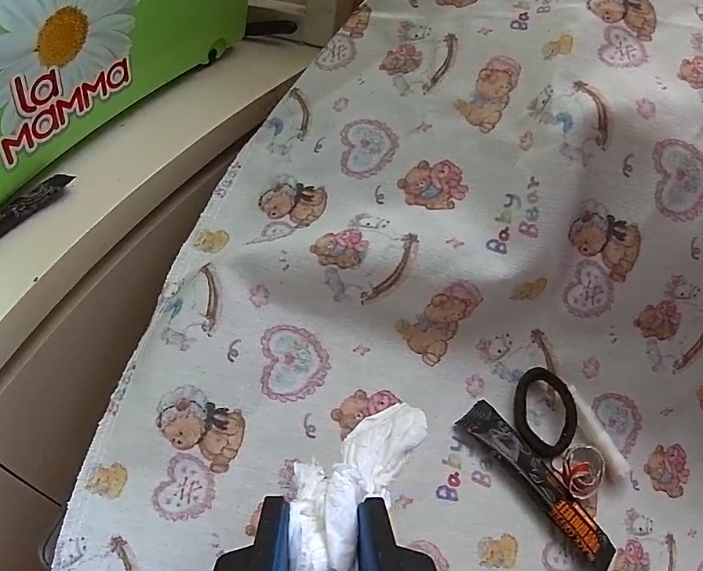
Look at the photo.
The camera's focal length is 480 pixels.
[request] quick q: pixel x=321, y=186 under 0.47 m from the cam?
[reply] yes
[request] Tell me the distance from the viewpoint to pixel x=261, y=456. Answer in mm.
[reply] 184 mm.
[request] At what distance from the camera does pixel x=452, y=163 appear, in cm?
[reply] About 23.5 cm.
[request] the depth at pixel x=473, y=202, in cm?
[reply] Roughly 22.6 cm.
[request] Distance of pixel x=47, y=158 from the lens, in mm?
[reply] 238 mm from the camera.
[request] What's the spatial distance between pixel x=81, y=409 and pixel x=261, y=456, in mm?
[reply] Close to 176 mm.
